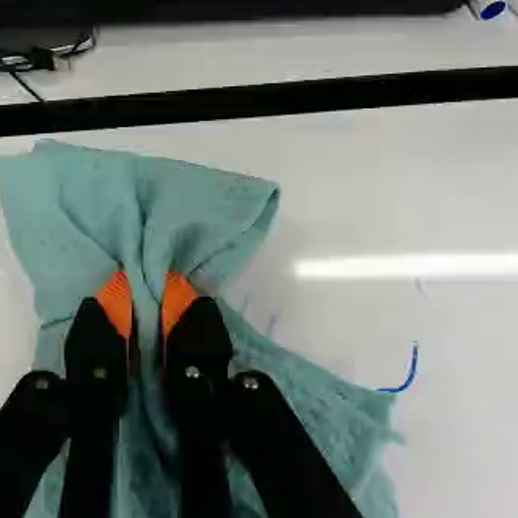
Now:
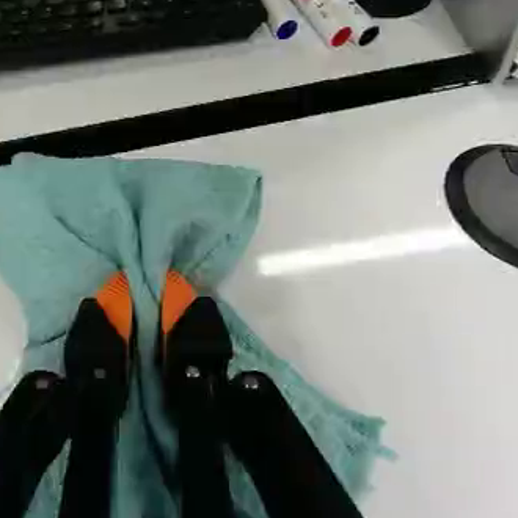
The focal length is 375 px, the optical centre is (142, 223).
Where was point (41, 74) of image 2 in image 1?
[232, 28]
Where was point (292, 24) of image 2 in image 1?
[500, 5]
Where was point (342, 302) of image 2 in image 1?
out of view
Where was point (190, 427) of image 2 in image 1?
on the gripper
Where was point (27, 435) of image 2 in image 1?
on the gripper
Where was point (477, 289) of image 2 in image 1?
out of view
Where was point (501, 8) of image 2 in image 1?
out of view
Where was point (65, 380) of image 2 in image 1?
on the gripper
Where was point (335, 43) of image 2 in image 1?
out of view
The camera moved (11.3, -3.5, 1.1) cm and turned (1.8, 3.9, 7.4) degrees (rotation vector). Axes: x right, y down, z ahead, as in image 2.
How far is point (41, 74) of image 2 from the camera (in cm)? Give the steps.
Match in image 1: (232, 28)
Lens distortion: small
Corrected for the turn = (232, 28) rotated by (-1.8, -3.9, -7.4) degrees = (180, 37)
Shift in x = 180 − 41 = 139 px
Pixels from centre = 180 − 142 = 38 px
Depth = (focal length × move right − pixels from centre × move ahead) / shift = (375 × 11.3 − 38 × 1.1) / 139 = (4237.5 − 41.8) / 139 = 4195.7 / 139 = 30.2 cm
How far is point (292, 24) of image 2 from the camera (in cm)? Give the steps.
Match in image 1: (500, 5)
Lens distortion: too large to triangulate
Depth ≈ 28.7 cm
